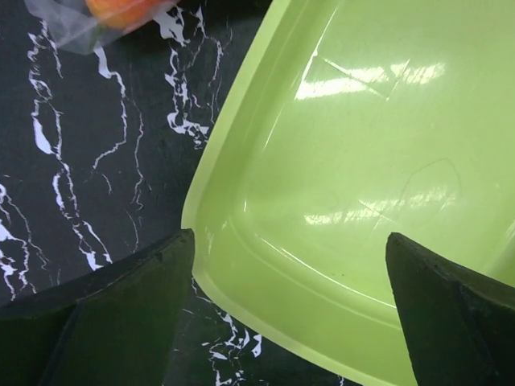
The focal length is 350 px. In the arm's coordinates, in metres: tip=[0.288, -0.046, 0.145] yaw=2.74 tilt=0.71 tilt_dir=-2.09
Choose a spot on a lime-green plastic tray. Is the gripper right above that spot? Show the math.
Lime-green plastic tray: at (429, 120)
Where the gripper would land: (275, 190)
Gap right in the image ~ 0.124 m
Gap up in the image ~ 0.055 m
Image right, in the arm's axes = (cos(yaw), sin(yaw)) = (cos(2.74), sin(2.74)) = (-0.920, 0.391)
Image up, in the arm's axes = (-sin(yaw), cos(yaw)) = (-0.391, -0.920)
Move = gap right * image right + gap up * image up = 0.124 * (-0.920, 0.391) + 0.055 * (-0.391, -0.920) = (-0.136, -0.002) m
Goal = tip + move = (0.288, -0.046) + (-0.136, -0.002) = (0.152, -0.048) m
Length of the move = sqrt((-0.136)**2 + (-0.002)**2) = 0.136 m
Lined up (within 0.02 m)? 0.136 >= 0.02, so no
